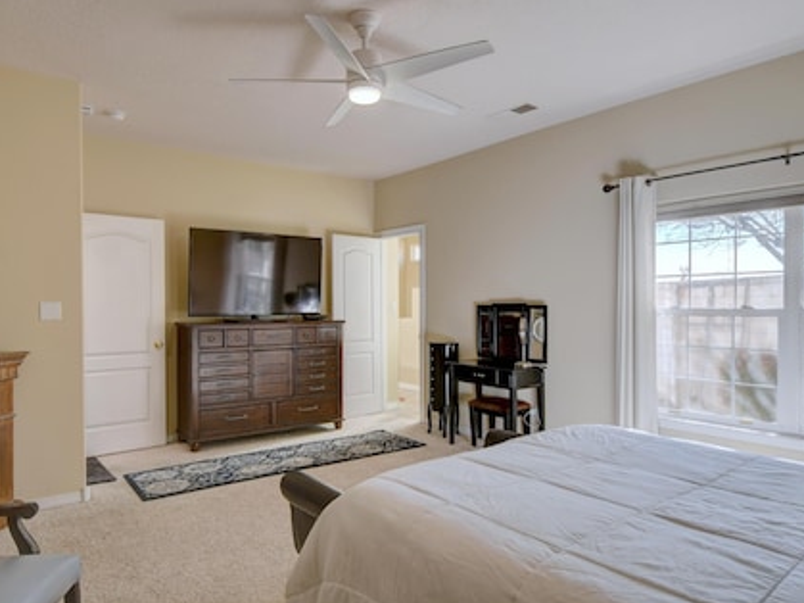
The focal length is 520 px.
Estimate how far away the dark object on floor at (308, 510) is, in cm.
196.7
